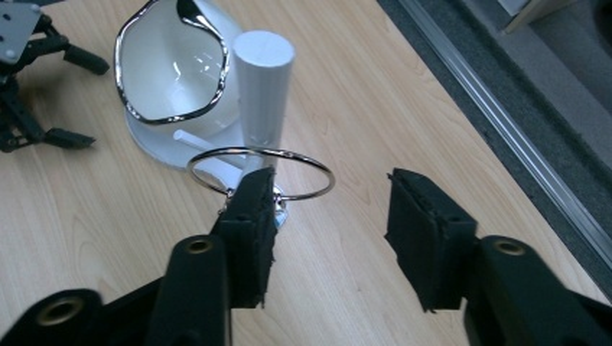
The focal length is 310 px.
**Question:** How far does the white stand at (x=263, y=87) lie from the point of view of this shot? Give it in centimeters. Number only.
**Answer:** 10.7

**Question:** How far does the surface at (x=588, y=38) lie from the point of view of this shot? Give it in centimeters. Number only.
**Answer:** 136.8

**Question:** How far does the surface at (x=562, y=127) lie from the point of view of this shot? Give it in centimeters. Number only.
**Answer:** 119.4

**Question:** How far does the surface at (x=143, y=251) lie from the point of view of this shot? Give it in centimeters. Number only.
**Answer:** 31.3

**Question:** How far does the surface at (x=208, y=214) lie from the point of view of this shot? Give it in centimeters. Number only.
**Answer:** 33.4

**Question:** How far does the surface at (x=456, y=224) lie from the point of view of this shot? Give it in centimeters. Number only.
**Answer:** 7.1

